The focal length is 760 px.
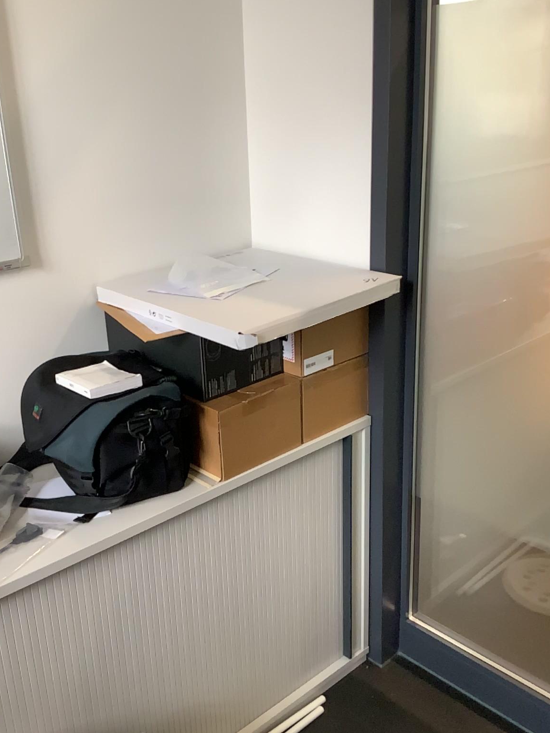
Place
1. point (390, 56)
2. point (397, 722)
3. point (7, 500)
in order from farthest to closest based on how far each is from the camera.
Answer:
point (397, 722)
point (390, 56)
point (7, 500)

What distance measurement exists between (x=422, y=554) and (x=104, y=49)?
1898mm

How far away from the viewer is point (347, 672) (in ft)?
7.17

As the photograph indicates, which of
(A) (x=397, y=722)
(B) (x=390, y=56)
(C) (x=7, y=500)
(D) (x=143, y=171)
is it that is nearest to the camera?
(C) (x=7, y=500)

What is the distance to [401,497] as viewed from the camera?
209cm

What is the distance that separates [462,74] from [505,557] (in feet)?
5.39

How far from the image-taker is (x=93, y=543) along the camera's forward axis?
1.49m

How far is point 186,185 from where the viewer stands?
197 centimetres

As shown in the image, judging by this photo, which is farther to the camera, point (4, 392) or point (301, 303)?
point (4, 392)

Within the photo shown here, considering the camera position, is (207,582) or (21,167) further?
(207,582)

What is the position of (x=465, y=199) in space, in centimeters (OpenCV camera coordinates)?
(45, -40, 181)

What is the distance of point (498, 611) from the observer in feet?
7.97

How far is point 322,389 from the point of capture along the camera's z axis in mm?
1843

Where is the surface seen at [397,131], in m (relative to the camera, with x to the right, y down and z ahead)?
(0.28, -0.54, 1.75)

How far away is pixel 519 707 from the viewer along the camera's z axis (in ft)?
6.56

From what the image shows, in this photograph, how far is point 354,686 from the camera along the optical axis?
2.14m

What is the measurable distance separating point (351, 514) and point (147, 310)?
0.80 metres

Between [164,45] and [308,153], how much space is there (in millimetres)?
434

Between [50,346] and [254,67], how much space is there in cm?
89

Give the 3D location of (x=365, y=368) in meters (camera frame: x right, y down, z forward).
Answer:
(0.23, 0.00, 1.92)

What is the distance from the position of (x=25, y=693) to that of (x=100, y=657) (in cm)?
17

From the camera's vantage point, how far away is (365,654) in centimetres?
221
